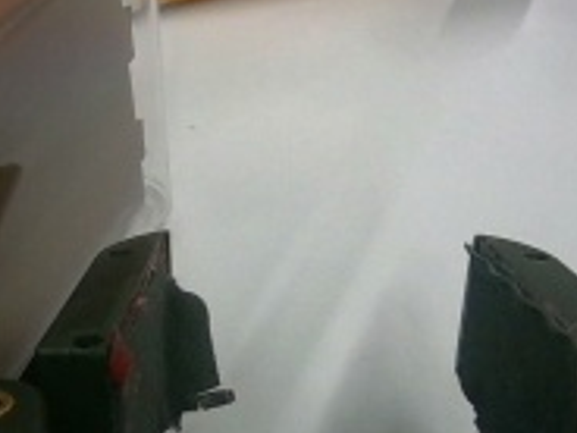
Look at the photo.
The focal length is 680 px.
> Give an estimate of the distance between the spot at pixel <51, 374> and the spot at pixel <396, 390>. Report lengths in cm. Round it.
7 cm
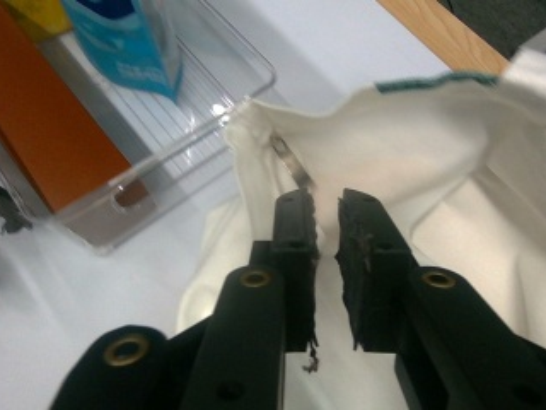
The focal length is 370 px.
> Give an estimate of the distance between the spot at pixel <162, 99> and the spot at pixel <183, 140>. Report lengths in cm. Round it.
12 cm
